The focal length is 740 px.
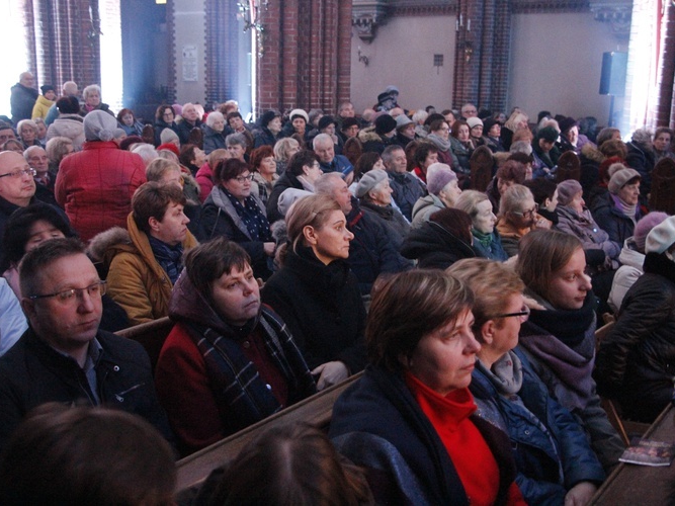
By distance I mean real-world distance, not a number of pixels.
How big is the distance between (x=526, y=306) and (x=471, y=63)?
58.9 feet

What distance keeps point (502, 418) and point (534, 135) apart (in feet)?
28.6

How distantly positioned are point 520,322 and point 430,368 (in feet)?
2.11

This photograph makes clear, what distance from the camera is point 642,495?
2249 mm

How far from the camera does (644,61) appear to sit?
11.6 meters

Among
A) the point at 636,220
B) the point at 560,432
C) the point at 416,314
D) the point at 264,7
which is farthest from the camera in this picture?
the point at 264,7

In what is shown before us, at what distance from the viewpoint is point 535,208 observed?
231 inches

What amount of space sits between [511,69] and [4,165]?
17.5 meters

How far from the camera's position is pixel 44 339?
2646mm

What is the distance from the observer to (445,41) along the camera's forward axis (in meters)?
21.0

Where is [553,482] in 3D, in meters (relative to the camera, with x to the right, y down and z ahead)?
(0.82, 0.87, 2.80)

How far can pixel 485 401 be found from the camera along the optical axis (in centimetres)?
262

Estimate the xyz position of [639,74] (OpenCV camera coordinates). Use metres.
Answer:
(4.82, -2.86, 11.79)

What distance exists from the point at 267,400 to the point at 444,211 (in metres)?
2.14

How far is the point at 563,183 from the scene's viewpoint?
262 inches

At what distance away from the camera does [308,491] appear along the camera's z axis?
146 centimetres

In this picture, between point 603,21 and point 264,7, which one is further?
point 603,21

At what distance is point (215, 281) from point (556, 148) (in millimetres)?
8929

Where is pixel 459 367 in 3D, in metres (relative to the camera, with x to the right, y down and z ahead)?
(0.39, 0.37, 2.36)

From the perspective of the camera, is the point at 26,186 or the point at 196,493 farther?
the point at 26,186

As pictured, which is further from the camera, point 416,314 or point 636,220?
point 636,220

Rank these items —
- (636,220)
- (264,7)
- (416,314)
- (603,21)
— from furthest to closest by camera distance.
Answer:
1. (603,21)
2. (264,7)
3. (636,220)
4. (416,314)

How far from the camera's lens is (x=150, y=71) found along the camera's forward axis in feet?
79.5
